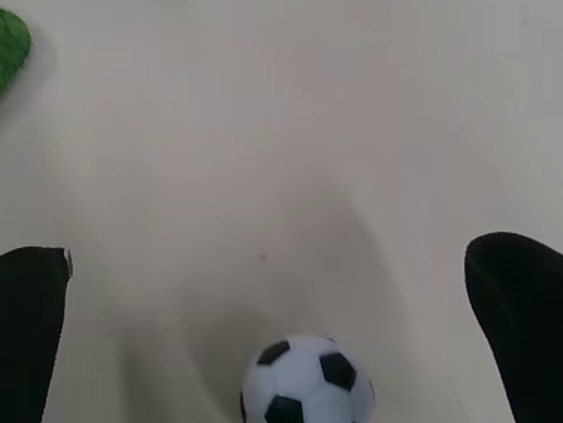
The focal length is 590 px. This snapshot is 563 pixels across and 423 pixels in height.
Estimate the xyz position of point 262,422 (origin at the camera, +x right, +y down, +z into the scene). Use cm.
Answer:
(-0.3, 3.7, 10.2)

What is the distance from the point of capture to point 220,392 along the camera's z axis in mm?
116

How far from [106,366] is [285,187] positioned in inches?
2.32

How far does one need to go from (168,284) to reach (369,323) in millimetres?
44

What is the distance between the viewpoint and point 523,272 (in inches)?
3.39

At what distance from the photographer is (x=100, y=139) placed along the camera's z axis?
14.2cm

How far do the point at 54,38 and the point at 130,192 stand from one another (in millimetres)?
54

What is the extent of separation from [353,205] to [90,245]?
0.204 feet

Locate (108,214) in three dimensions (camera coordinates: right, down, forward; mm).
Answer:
(-39, 1, 132)

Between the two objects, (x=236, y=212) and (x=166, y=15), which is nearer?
(x=236, y=212)

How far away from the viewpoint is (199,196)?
0.14 meters

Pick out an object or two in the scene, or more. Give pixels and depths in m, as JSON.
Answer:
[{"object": "soccer ball", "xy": [308, 405], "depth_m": 0.101}]

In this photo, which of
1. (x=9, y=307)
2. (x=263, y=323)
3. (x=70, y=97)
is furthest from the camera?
(x=70, y=97)

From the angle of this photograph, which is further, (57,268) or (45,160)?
(45,160)

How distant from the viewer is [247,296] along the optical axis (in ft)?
0.42

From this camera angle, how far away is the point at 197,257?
0.428 feet

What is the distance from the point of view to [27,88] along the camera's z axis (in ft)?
0.48

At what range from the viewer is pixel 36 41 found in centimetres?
15.4
